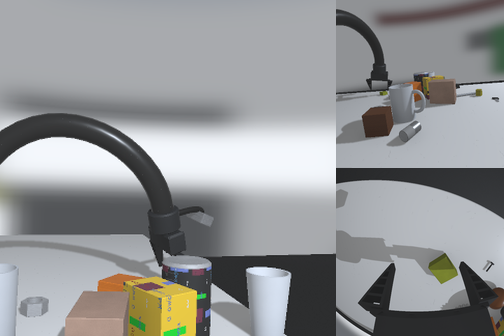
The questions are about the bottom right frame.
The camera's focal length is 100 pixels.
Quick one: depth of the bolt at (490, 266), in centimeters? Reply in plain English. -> The bolt at (490, 266) has a depth from the camera of 12.9cm.
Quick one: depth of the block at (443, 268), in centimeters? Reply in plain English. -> The block at (443, 268) has a depth from the camera of 13.1cm.
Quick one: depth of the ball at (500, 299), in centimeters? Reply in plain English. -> The ball at (500, 299) has a depth from the camera of 11.0cm.
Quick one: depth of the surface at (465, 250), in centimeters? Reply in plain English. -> The surface at (465, 250) has a depth from the camera of 13.4cm.
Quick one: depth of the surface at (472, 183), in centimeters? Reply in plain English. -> The surface at (472, 183) has a depth from the camera of 69.4cm.
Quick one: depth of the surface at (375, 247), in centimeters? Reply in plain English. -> The surface at (375, 247) has a depth from the camera of 16.2cm.
